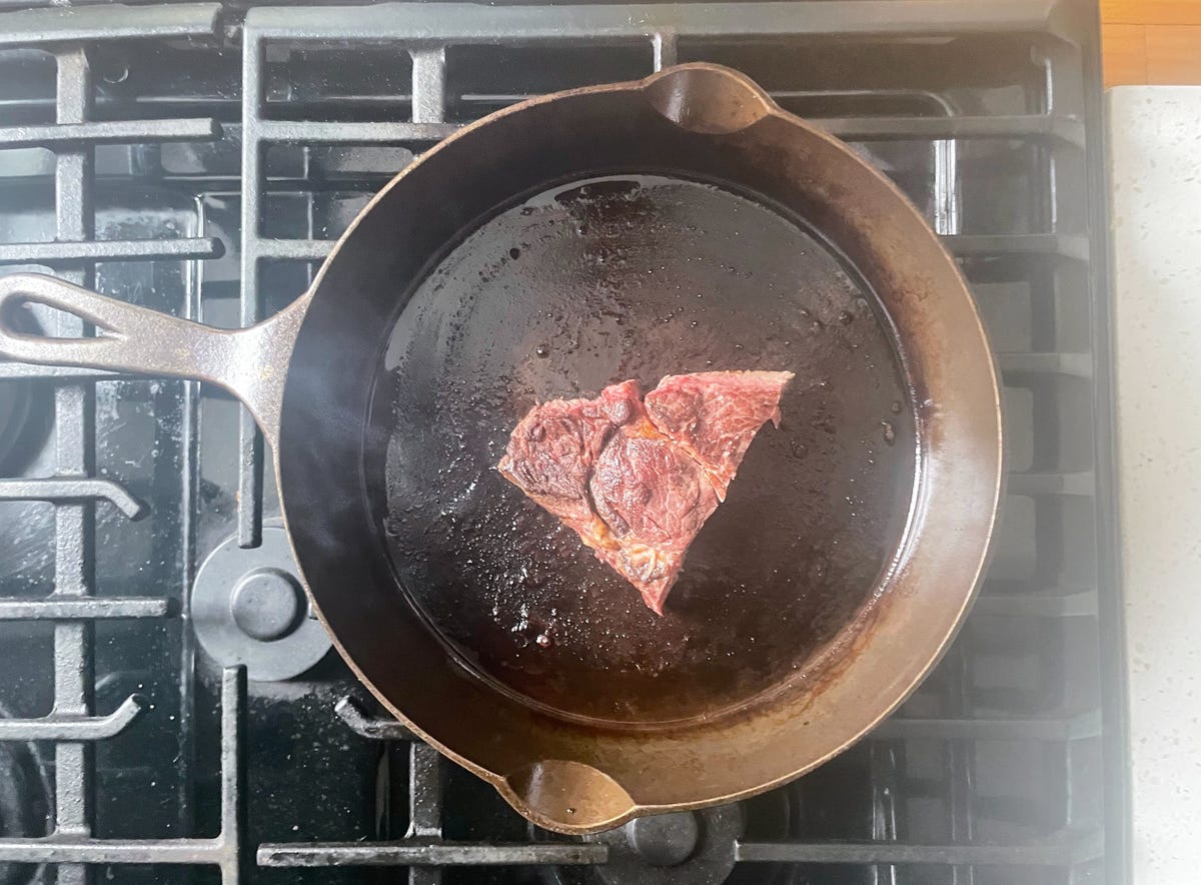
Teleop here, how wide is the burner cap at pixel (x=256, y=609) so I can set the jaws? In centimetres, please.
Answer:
My estimate is 6.7 centimetres.
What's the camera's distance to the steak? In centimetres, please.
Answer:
Close to 44.6 centimetres.
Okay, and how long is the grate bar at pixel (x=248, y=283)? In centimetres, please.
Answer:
About 21.4 centimetres.
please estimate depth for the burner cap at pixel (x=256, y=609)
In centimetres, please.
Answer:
Depth: 42.9 centimetres.
